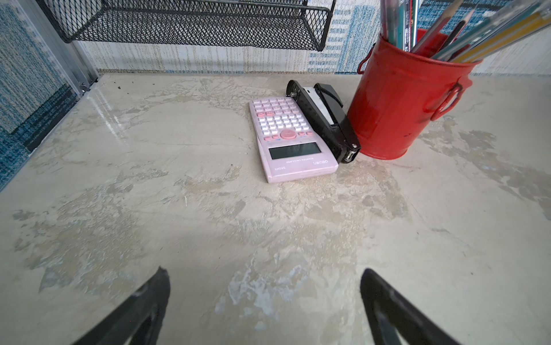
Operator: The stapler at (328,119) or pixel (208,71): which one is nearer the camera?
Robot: The stapler at (328,119).
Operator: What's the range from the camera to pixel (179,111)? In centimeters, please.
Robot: About 29.5 centimetres.
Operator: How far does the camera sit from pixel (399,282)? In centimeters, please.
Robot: About 16.4 centimetres.
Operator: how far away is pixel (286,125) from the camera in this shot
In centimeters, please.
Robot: About 25.8 centimetres.
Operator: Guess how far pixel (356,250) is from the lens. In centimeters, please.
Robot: About 17.9 centimetres.
